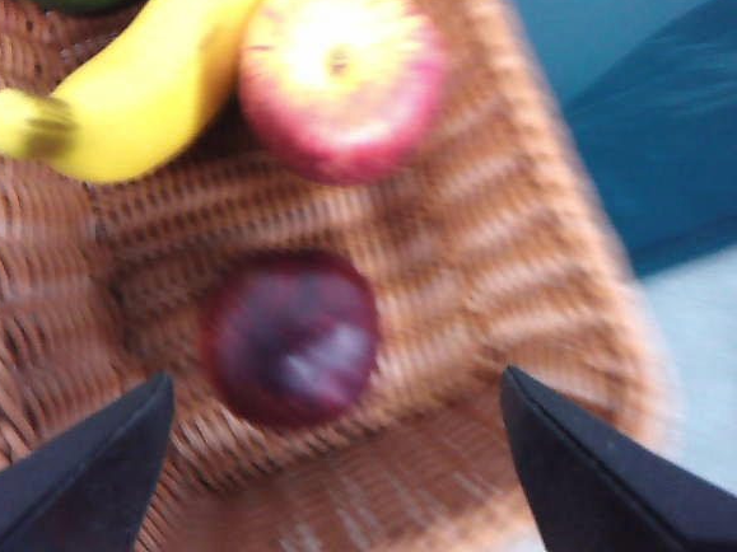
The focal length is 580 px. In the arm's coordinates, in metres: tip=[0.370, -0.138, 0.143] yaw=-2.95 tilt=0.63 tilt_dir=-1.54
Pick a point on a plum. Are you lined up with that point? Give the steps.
Plum: at (293, 340)
Where the gripper would land, going straight down: (325, 391)
Offset right in the picture ≈ -0.010 m
Offset up in the picture ≈ 0.014 m
Picture right, in the arm's axes = (cos(yaw), sin(yaw)) = (cos(-2.95), sin(-2.95)) = (-0.982, -0.190)
Picture up, in the arm's axes = (-sin(yaw), cos(yaw)) = (0.190, -0.982)
Move = offset right × picture right + offset up × picture up = -0.010 × (-0.982, -0.190) + 0.014 × (0.190, -0.982) = (0.012, -0.012) m
Target = tip + move = (0.370, -0.138) + (0.012, -0.012) = (0.382, -0.150) m
Distance to move = √(0.012² + (-0.012)²) = 0.017 m
Lined up (within 0.02 m)? 0.017 < 0.02, so yes
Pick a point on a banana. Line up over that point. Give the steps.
Banana: at (153, 83)
Where the gripper would land, going straight down: (325, 391)
Offset right in the picture ≈ -0.056 m
Offset up in the picture ≈ 0.096 m
Picture right, in the arm's axes = (cos(yaw), sin(yaw)) = (cos(-2.95), sin(-2.95)) = (-0.982, -0.190)
Picture up, in the arm's axes = (-sin(yaw), cos(yaw)) = (0.190, -0.982)
Move = offset right × picture right + offset up × picture up = -0.056 × (-0.982, -0.190) + 0.096 × (0.190, -0.982) = (0.073, -0.084) m
Target = tip + move = (0.370, -0.138) + (0.073, -0.084) = (0.443, -0.222) m
Distance to move = √(0.073² + (-0.084)²) = 0.111 m
Lined up before moving (within 0.02 m)? 0.111 ≥ 0.02, so no
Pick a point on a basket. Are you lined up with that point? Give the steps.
Basket: at (495, 261)
Where the gripper would land, going straight down: (325, 391)
Offset right in the picture ≈ 0.067 m
Offset up in the picture ≈ 0.048 m
Picture right, in the arm's axes = (cos(yaw), sin(yaw)) = (cos(-2.95), sin(-2.95)) = (-0.982, -0.190)
Picture up, in the arm's axes = (-sin(yaw), cos(yaw)) = (0.190, -0.982)
Move = offset right × picture right + offset up × picture up = 0.067 × (-0.982, -0.190) + 0.048 × (0.190, -0.982) = (-0.057, -0.060) m
Target = tip + move = (0.370, -0.138) + (-0.057, -0.060) = (0.313, -0.198) m
Distance to move = √((-0.057)² + (-0.060)²) = 0.083 m
Lined up (within 0.02 m)? 0.083 ≥ 0.02, so no
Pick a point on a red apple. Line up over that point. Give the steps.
Red apple: at (341, 69)
Where the gripper would land, going straight down: (325, 391)
Offset right in the picture ≈ 0.004 m
Offset up in the picture ≈ 0.098 m
Picture right, in the arm's axes = (cos(yaw), sin(yaw)) = (cos(-2.95), sin(-2.95)) = (-0.982, -0.190)
Picture up, in the arm's axes = (-sin(yaw), cos(yaw)) = (0.190, -0.982)
Move = offset right × picture right + offset up × picture up = 0.004 × (-0.982, -0.190) + 0.098 × (0.190, -0.982) = (0.015, -0.097) m
Target = tip + move = (0.370, -0.138) + (0.015, -0.097) = (0.385, -0.235) m
Distance to move = √(0.015² + (-0.097)²) = 0.098 m
Lined up before moving (within 0.02 m)? 0.098 ≥ 0.02, so no
